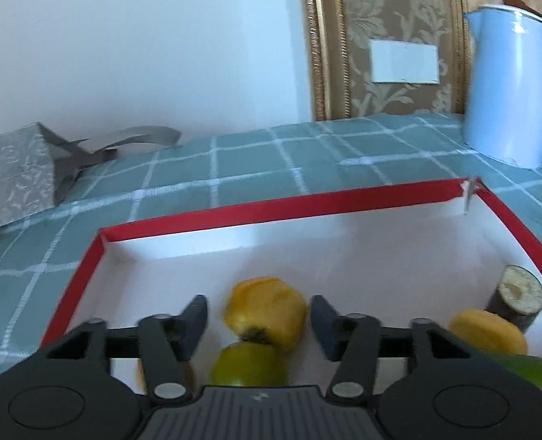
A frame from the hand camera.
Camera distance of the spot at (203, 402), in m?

It's about 0.056 meters away.

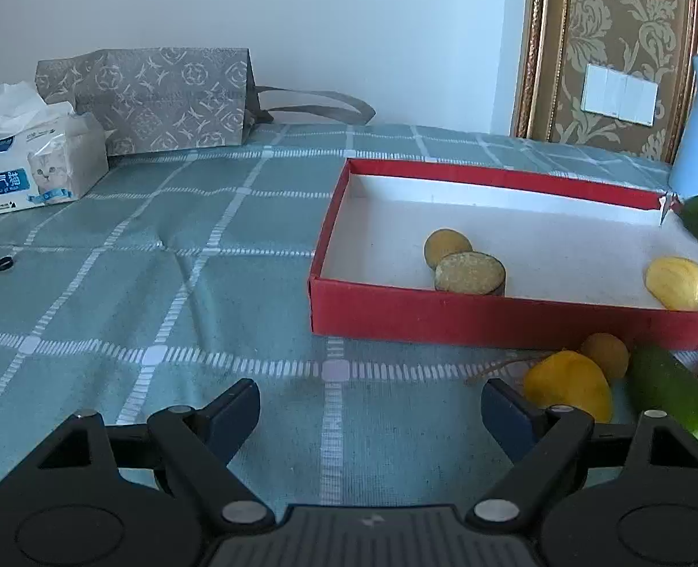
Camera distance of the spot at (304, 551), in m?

It's about 0.052 meters away.

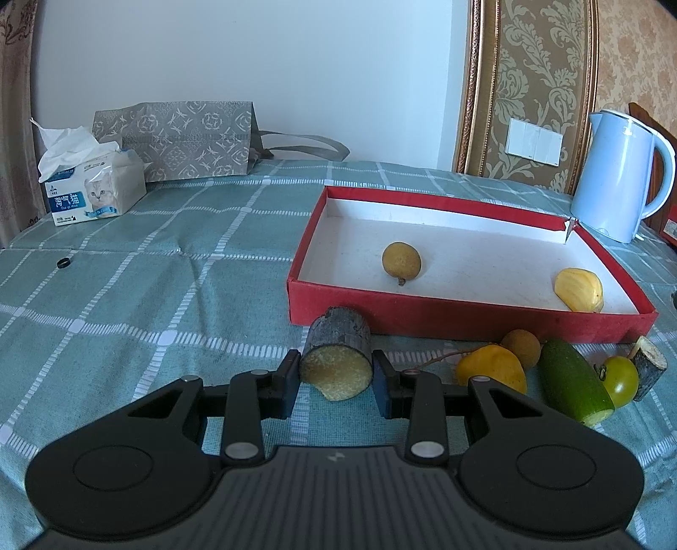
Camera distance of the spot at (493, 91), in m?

It's about 0.556 meters away.

